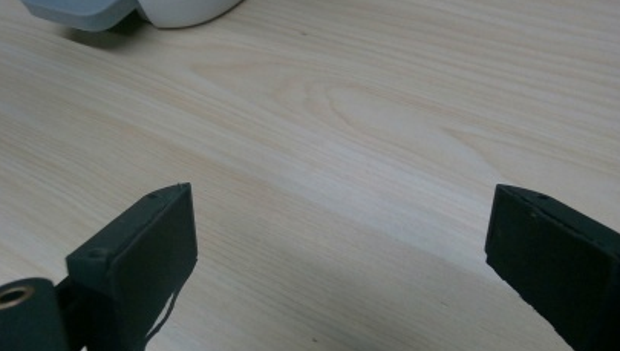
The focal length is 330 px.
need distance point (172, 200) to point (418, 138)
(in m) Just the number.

0.136

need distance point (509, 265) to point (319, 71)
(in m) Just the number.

0.155

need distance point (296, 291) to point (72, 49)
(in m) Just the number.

0.221

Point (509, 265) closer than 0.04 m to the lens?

No

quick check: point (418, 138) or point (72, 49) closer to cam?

point (418, 138)

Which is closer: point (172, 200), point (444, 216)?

point (172, 200)

